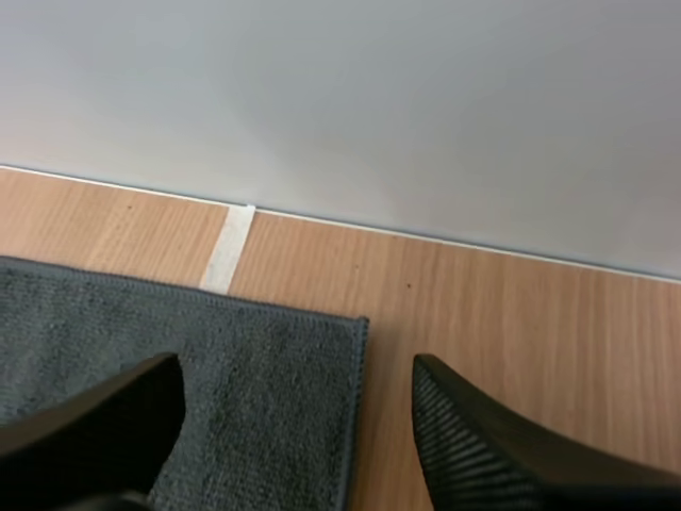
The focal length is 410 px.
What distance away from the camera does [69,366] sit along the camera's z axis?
154mm

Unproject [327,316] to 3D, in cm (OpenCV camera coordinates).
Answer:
(-0.6, 2.0, 14.7)

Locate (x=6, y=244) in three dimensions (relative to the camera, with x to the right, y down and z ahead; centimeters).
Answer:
(-14.6, -0.6, 17.6)

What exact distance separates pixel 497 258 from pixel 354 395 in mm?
69

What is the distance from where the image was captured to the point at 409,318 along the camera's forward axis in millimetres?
143

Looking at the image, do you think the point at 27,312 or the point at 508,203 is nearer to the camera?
the point at 508,203

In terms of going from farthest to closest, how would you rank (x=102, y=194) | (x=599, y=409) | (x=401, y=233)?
(x=102, y=194) > (x=401, y=233) > (x=599, y=409)

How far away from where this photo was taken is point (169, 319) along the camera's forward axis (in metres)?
0.155

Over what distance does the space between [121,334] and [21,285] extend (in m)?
0.053

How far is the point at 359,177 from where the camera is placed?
140mm

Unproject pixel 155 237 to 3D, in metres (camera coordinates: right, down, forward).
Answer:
(-0.078, -0.009, 0.168)

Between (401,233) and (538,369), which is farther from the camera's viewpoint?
(401,233)

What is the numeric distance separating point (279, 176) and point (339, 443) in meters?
0.094

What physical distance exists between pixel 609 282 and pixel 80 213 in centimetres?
20.9

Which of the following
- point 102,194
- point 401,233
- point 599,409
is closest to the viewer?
point 599,409

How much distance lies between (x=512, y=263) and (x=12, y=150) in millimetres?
211

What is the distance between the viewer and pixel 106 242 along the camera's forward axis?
170 millimetres

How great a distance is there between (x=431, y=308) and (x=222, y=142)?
9.2cm

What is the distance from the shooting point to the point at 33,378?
0.154 m

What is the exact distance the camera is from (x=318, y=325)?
0.480 ft

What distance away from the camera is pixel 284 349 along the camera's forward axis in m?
0.145

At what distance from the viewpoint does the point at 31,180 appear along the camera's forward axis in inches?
7.32

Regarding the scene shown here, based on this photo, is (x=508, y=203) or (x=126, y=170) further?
(x=126, y=170)
